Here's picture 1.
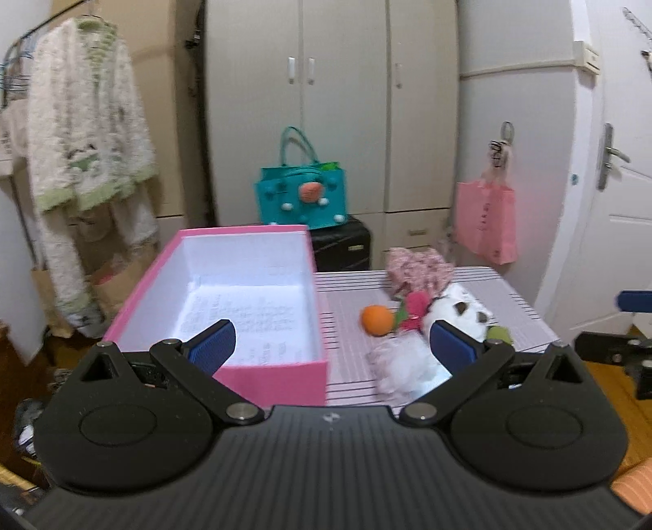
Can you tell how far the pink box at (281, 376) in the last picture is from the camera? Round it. 8 inches
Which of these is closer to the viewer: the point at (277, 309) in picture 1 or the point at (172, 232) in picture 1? the point at (277, 309) in picture 1
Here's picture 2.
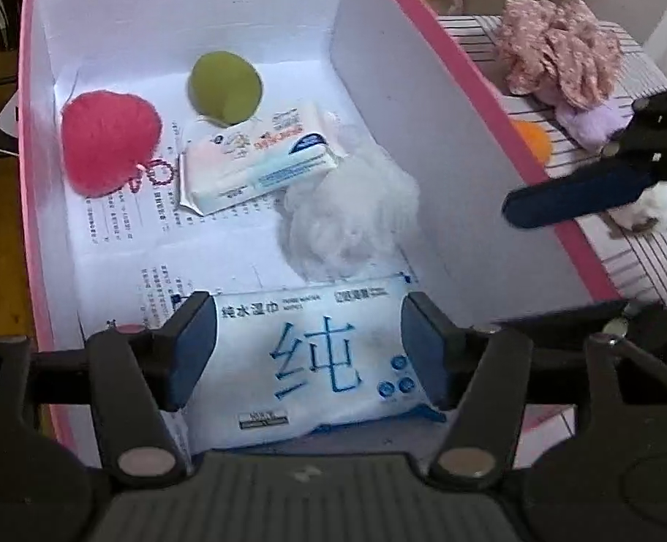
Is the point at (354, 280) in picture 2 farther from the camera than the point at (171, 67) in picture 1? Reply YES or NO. NO
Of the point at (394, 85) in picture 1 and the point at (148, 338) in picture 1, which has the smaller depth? the point at (148, 338) in picture 1
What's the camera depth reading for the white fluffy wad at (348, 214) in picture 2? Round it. 10 inches
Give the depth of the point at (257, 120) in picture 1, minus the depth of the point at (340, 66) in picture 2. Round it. 26 inches
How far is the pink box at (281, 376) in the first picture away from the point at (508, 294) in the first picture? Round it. 18 inches
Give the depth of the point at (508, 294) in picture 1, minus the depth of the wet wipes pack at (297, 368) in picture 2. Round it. 9 inches
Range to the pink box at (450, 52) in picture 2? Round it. 10 inches
